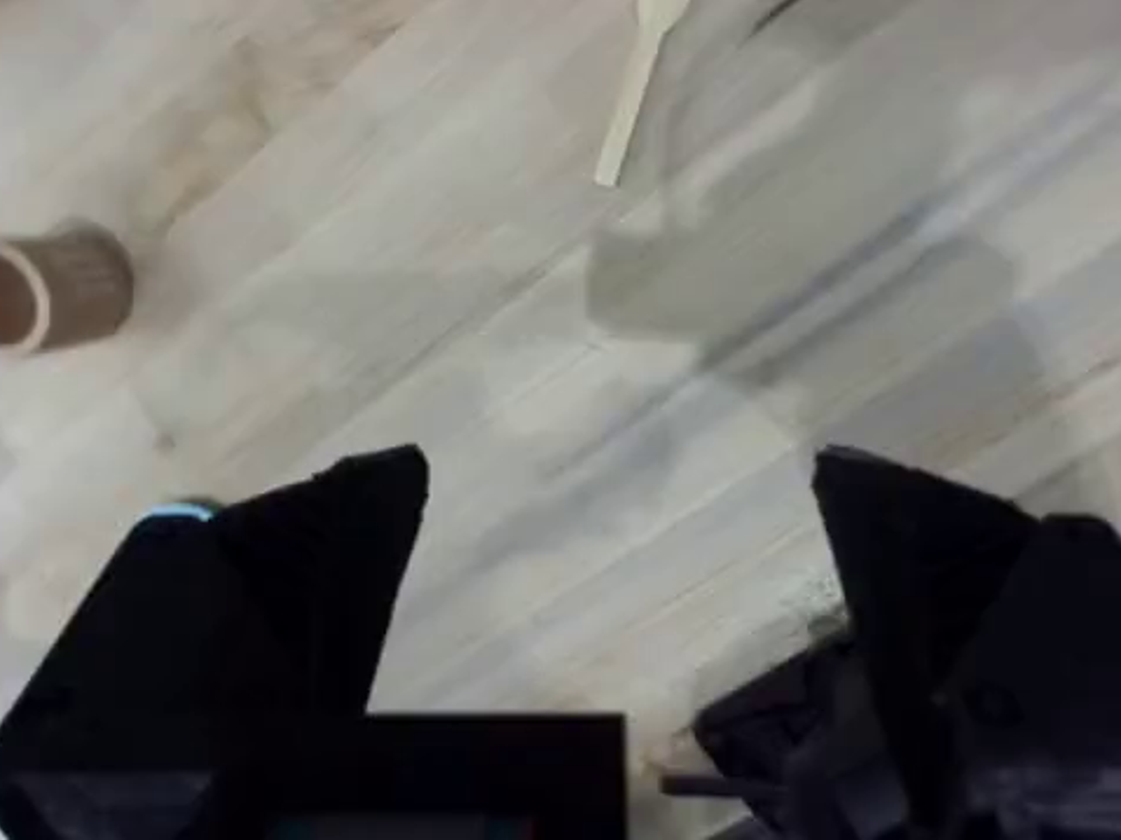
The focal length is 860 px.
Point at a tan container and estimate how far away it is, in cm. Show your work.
Position in the image: (43, 286)
Endpoints: (34, 240), (57, 348)
Apparent size = sqrt((57 - 34)^2 + (348 - 240)^2) = 110 px
True size ≈ 5.3 cm
Depth = focal length * true size / apparent size = 860 * 5.3 / 110 = 41.4 cm
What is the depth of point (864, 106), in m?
0.401
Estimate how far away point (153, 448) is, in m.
0.487
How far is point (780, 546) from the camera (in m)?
0.455
